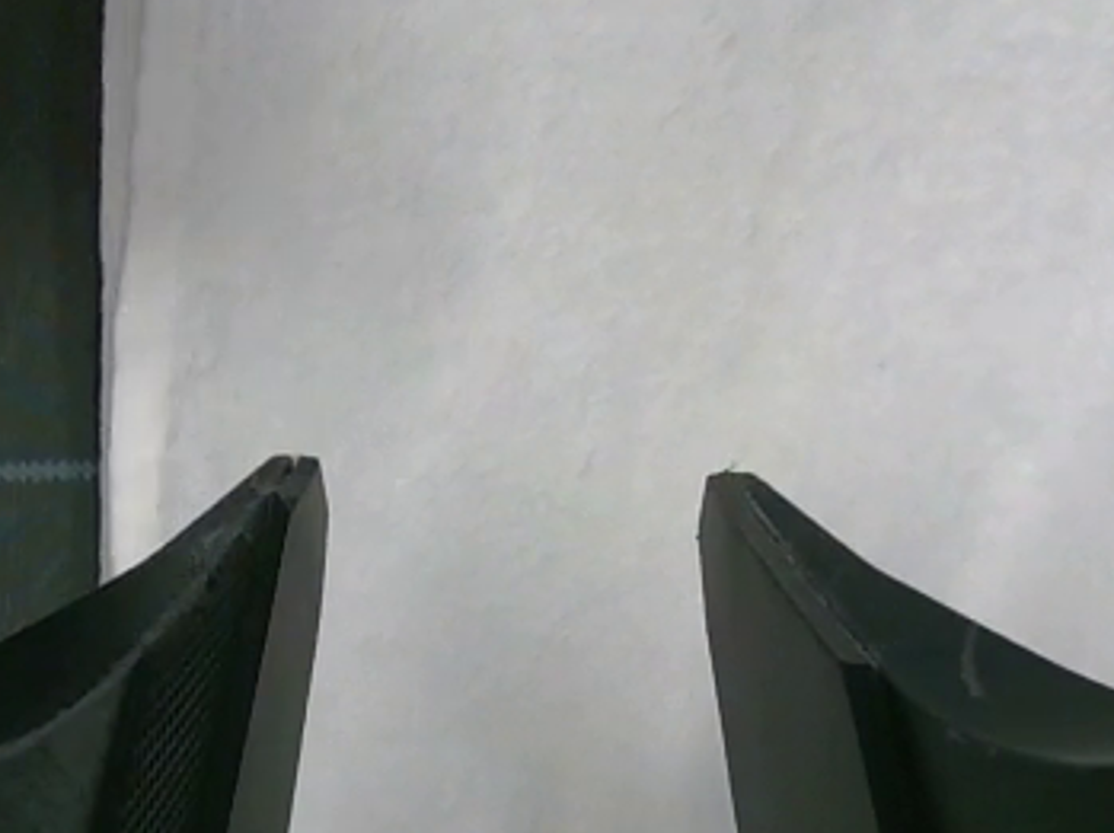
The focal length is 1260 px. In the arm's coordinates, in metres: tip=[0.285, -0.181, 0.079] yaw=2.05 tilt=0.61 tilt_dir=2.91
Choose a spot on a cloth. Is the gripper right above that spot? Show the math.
Cloth: pixel (924, 49)
Where the gripper would land: (351, 312)
Offset right in the picture ≈ 0.108 m
Offset up in the picture ≈ 0.034 m
Picture right, in the arm's axes = (cos(yaw), sin(yaw)) = (cos(2.05), sin(2.05)) = (-0.461, 0.887)
Picture up, in the arm's axes = (-sin(yaw), cos(yaw)) = (-0.887, -0.461)
Move = offset right × picture right + offset up × picture up = 0.108 × (-0.461, 0.887) + 0.034 × (-0.887, -0.461) = (-0.080, 0.080) m
New position = tip + move = (0.285, -0.181) + (-0.080, 0.080) = (0.205, -0.101) m
Distance to move = √((-0.080)² + 0.080²) = 0.113 m
Lined up (within 0.02 m)? 0.113 ≥ 0.02, so no
